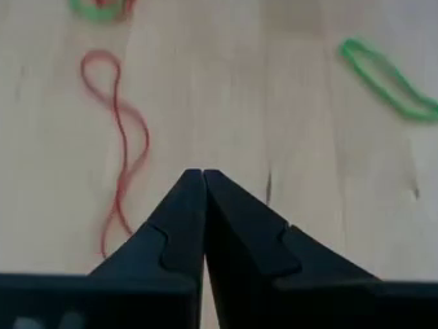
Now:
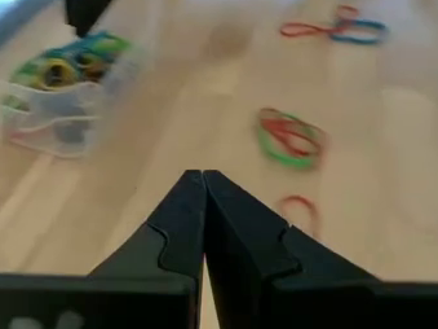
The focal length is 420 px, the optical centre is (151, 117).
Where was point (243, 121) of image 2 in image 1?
out of view
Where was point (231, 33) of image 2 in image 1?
out of view
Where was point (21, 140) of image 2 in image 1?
out of view
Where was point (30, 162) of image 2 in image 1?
out of view
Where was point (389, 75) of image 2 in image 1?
out of view
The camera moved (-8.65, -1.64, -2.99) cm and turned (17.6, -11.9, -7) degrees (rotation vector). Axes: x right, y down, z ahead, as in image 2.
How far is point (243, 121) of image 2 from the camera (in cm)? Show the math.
In image 1: out of view, so can't triangulate
Depth ≈ 39.2 cm
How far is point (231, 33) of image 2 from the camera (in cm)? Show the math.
In image 1: out of view, so can't triangulate
Depth ≈ 51.1 cm
